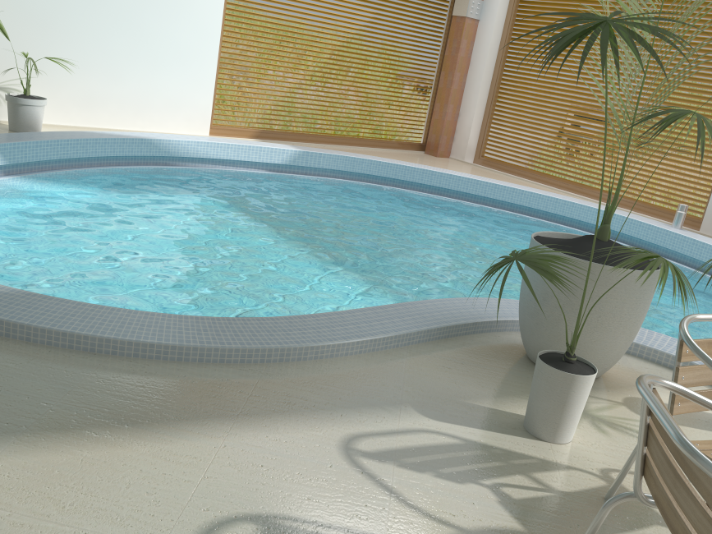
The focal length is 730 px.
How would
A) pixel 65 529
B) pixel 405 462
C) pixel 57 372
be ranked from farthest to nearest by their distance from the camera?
pixel 57 372, pixel 405 462, pixel 65 529

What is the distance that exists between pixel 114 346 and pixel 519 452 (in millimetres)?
1734

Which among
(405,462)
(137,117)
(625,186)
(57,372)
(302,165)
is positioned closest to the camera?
(405,462)

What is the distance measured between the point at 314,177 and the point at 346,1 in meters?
3.00

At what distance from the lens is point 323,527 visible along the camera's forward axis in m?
2.23

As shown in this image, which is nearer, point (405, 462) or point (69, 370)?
point (405, 462)

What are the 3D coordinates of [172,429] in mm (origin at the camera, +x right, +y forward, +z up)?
(-665, 2607, -586)

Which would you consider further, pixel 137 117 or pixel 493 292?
pixel 137 117

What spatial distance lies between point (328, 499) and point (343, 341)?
1186 mm

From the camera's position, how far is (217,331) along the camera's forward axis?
131 inches

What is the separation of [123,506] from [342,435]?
2.98ft

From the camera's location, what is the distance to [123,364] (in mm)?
3020

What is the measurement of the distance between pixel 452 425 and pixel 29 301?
1.97 metres

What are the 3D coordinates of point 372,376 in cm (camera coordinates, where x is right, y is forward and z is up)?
(8, 335, -51)

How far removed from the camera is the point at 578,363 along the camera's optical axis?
3.08 metres

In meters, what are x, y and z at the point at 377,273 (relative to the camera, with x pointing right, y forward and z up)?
(0.17, 5.89, -0.05)

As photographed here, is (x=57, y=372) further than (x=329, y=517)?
Yes

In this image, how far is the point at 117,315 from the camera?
3300mm

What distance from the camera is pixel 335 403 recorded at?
303 cm

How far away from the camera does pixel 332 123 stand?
17041 mm

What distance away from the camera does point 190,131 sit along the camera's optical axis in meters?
9.46

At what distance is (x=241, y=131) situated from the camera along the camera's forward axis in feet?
33.2

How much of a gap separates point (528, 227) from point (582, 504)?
21.6 ft
